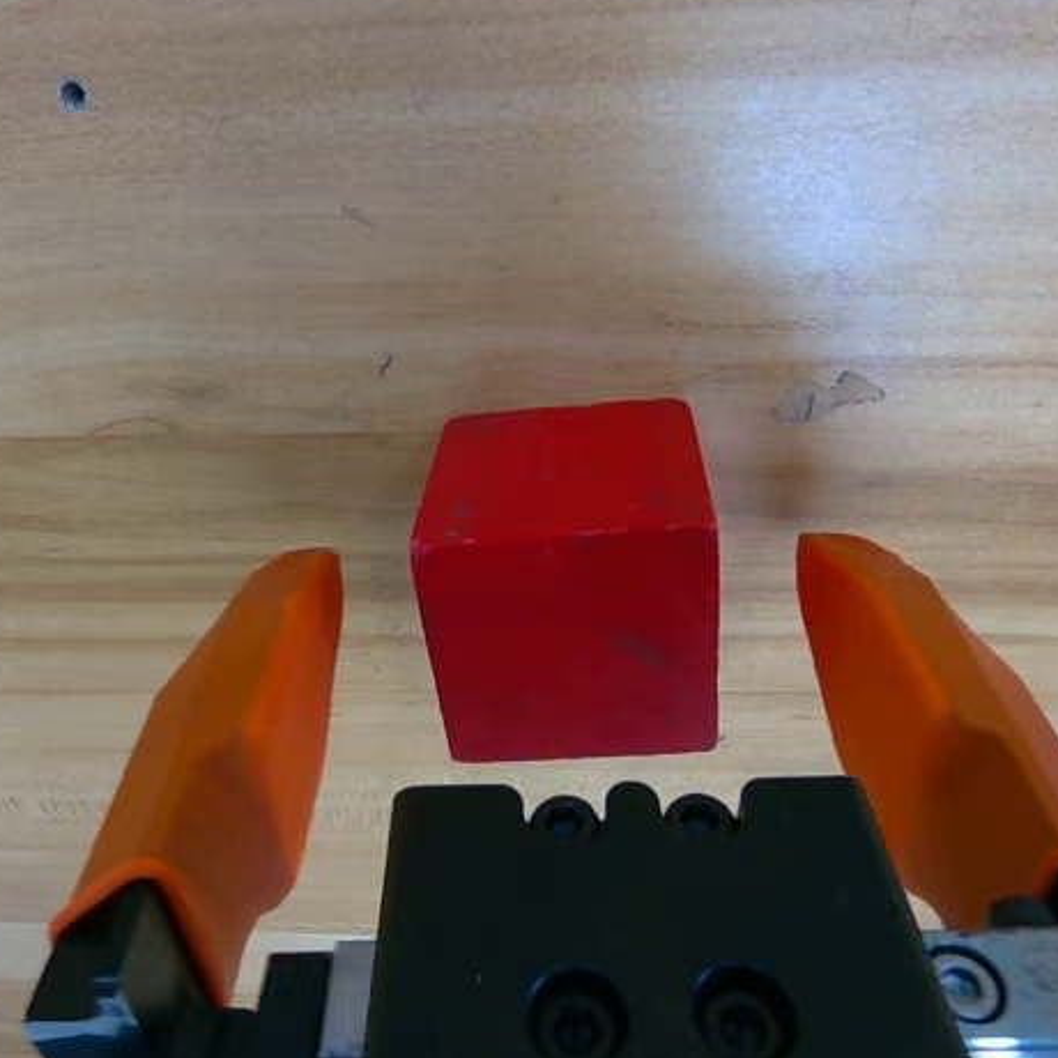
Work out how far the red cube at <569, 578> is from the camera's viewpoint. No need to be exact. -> approximately 11 centimeters
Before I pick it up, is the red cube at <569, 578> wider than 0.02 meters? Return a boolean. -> true
